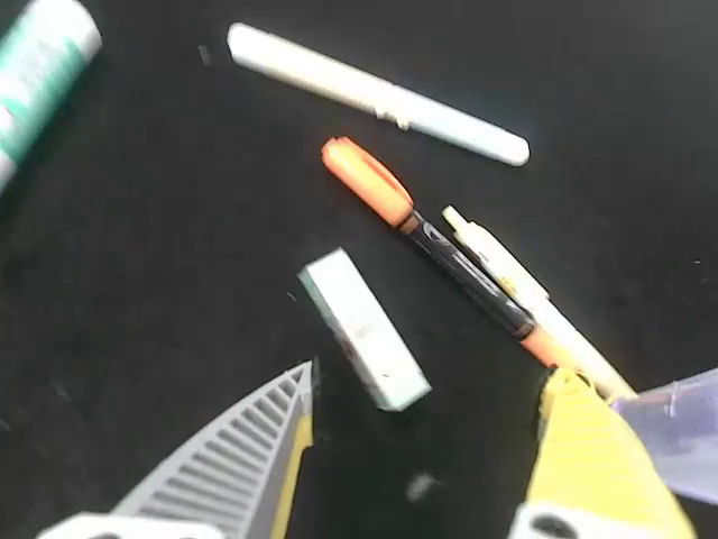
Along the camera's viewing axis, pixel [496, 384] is 21.6 centimeters out.
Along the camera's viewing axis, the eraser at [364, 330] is 19.0 centimeters out.
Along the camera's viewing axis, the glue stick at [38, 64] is 18.1 centimeters out.
